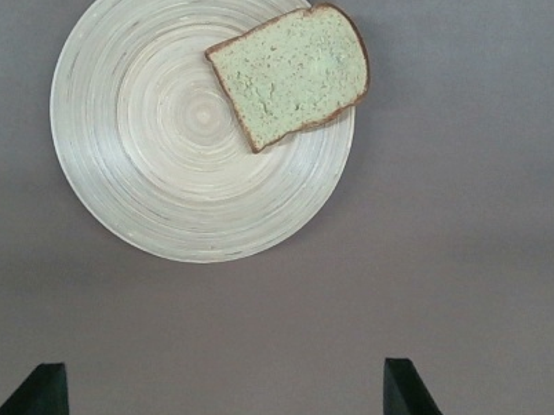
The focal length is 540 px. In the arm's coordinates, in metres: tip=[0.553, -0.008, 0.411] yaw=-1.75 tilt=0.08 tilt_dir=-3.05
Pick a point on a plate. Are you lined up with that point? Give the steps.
Plate: at (157, 162)
Going straight down, the gripper lands at: (243, 162)
Error right in the image ≈ -0.091 m
Error up in the image ≈ 0.003 m
Image right, in the arm's axes = (cos(yaw), sin(yaw)) = (cos(-1.75), sin(-1.75)) = (-0.178, -0.984)
Image up, in the arm's axes = (-sin(yaw), cos(yaw)) = (0.984, -0.178)
Move = error right · image right + error up · image up = -0.091 · (-0.178, -0.984) + 0.003 · (0.984, -0.178) = (0.019, 0.089) m
Goal = tip + move = (0.553, -0.008) + (0.019, 0.089) = (0.572, 0.081) m
Length of the move = √(0.019² + 0.089²) = 0.091 m
Lined up (within 0.02 m)? 0.091 ≥ 0.02, so no
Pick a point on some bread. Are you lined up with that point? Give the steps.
Bread: at (295, 69)
Going straight down, the gripper lands at: (243, 162)
Error right in the image ≈ 0.053 m
Error up in the image ≈ 0.096 m
Image right, in the arm's axes = (cos(yaw), sin(yaw)) = (cos(-1.75), sin(-1.75)) = (-0.178, -0.984)
Image up, in the arm's axes = (-sin(yaw), cos(yaw)) = (0.984, -0.178)
Move = error right · image right + error up · image up = 0.053 · (-0.178, -0.984) + 0.096 · (0.984, -0.178) = (0.085, -0.069) m
Goal = tip + move = (0.553, -0.008) + (0.085, -0.069) = (0.638, -0.077) m
Length of the move = √(0.085² + (-0.069)²) = 0.109 m
Lined up (within 0.02 m)? 0.109 ≥ 0.02, so no
